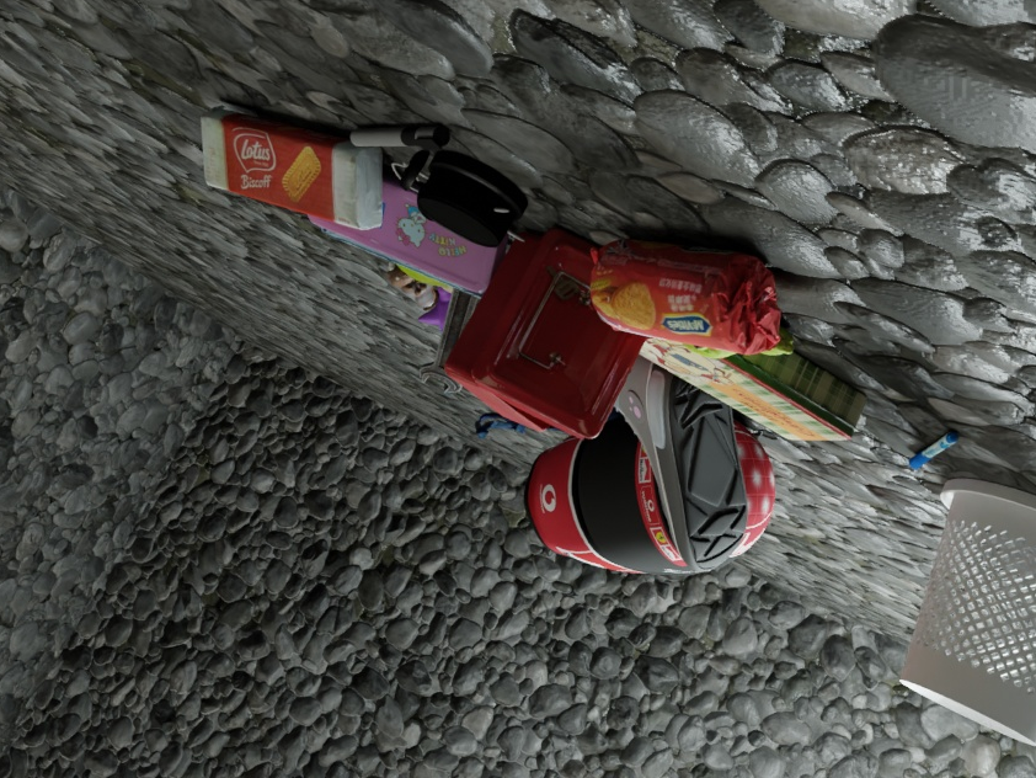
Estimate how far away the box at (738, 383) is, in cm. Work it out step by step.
Edge pixels: (655, 339), (831, 440)
True size across the line of sight ≈ 18.5 cm
Size in the image = √((831 − 655)² + (440 − 339)²) = 203 px
Focal length ≈ 1130 px
Distance from the camera = focal length × true size ÷ size in the image = 1130 × 18.5 ÷ 203 = 103.0 cm
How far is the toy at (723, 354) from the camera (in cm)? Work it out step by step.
Edge pixels: (688, 351), (789, 326)
True size across the line of sight ≈ 8.4 cm
Size in the image = √((789 − 688)² + (351 − 326)²) = 104 px
Distance from the camera = focal length × true size ÷ size in the image = 1130 × 8.4 ÷ 104 = 91.3 cm
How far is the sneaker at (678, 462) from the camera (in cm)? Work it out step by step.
Edge pixels: (641, 357), (727, 559)
True size across the line of sight ≈ 23.0 cm
Size in the image = √((727 − 641)² + (559 − 357)²) = 220 px
Distance from the camera = focal length × true size ÷ size in the image = 1130 × 23.0 ÷ 220 = 118.1 cm
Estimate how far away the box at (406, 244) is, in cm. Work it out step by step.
Edge pixels: (312, 218), (485, 291)
True size across the line of sight ≈ 18.2 cm
Size in the image = √((485 − 312)² + (291 − 218)²) = 188 px
Distance from the camera = focal length × true size ÷ size in the image = 1130 × 18.2 ÷ 188 = 109.4 cm
